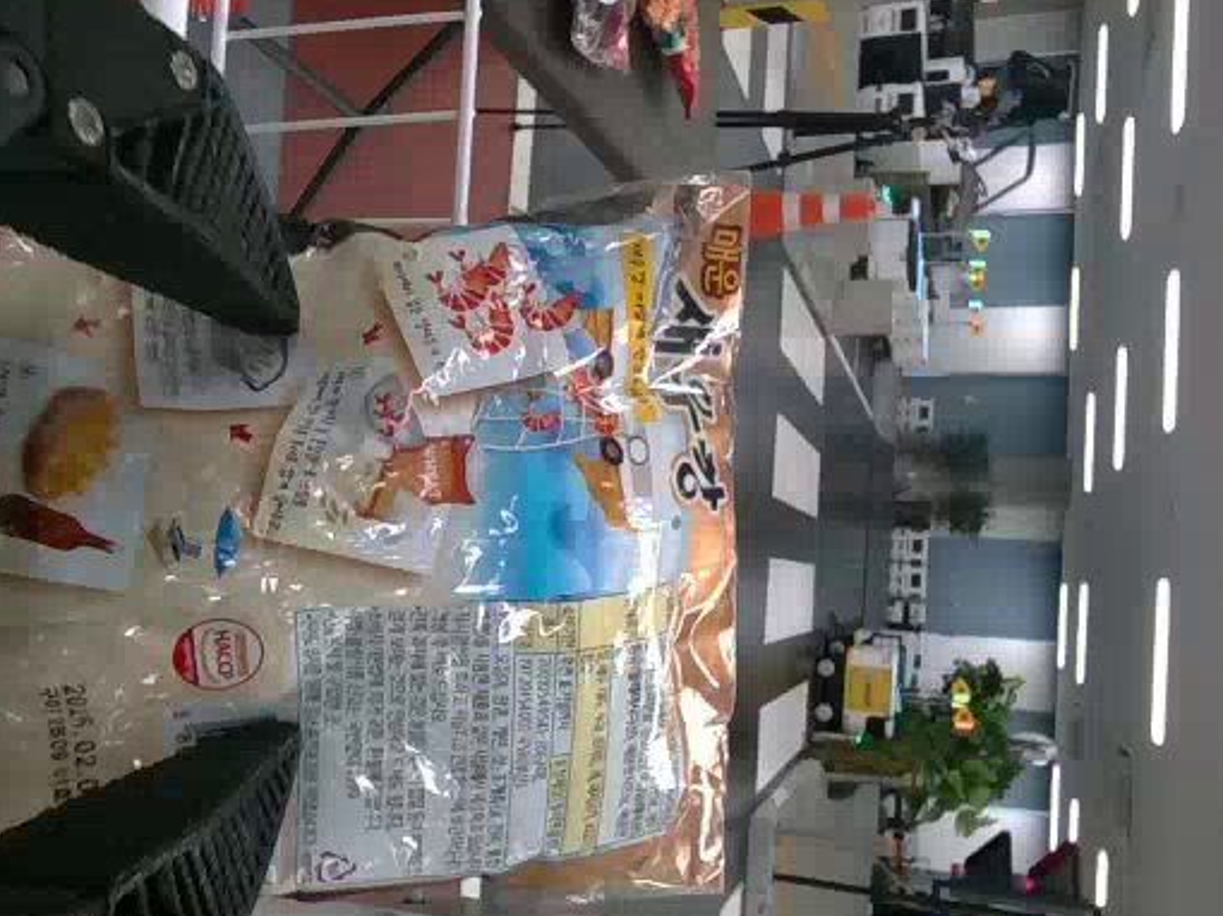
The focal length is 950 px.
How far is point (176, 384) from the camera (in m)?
0.168
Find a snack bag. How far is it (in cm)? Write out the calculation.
Position in the image: (420, 528)
Opposite edges: (311, 250), (311, 890)
Size in the image = 890 − 250 = 640 px
True size ≈ 11.9 cm
Depth = focal length × true size / size in the image = 950 × 11.9 / 640 = 17.7 cm
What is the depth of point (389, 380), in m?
0.175
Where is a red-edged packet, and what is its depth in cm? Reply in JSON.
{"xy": [667, 3], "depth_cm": 105.0}
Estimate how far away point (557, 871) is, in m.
0.198
